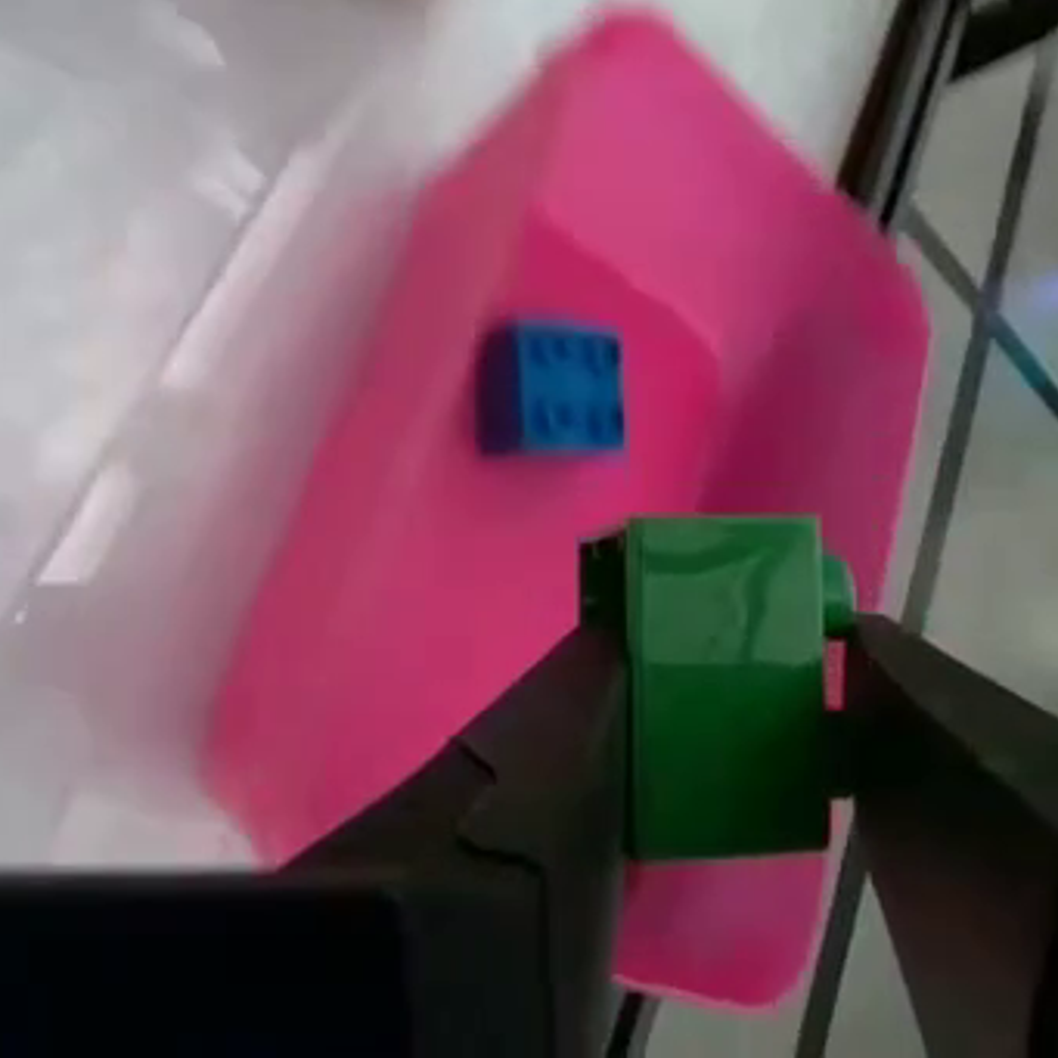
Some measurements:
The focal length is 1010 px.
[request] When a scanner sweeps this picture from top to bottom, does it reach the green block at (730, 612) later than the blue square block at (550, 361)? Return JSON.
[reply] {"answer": "yes"}
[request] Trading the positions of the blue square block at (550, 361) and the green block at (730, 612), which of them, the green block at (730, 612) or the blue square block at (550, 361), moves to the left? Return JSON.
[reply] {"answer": "the green block"}
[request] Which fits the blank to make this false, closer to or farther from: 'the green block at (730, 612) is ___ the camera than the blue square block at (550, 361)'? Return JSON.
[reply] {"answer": "farther from"}
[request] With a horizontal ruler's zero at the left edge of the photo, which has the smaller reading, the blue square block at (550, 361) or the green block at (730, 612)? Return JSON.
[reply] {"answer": "the blue square block"}
